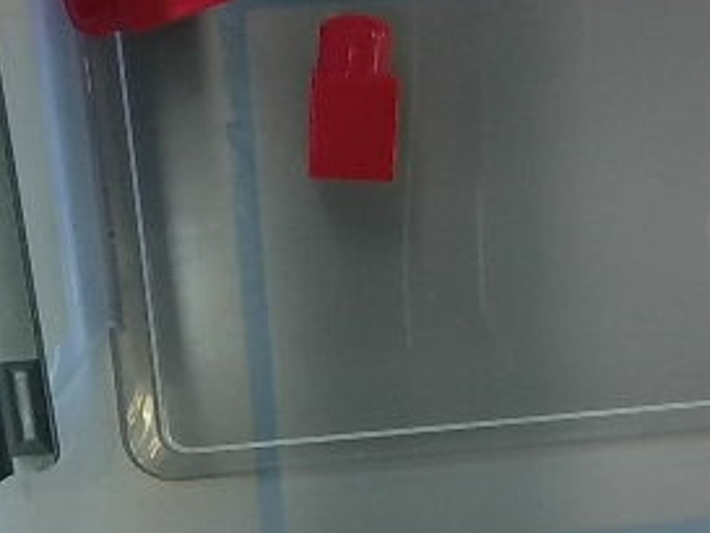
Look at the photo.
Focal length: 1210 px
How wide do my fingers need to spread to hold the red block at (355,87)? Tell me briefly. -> About 31 millimetres.
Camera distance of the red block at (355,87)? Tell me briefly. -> 419 millimetres or so.
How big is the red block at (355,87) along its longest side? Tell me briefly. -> Estimated 57 millimetres.
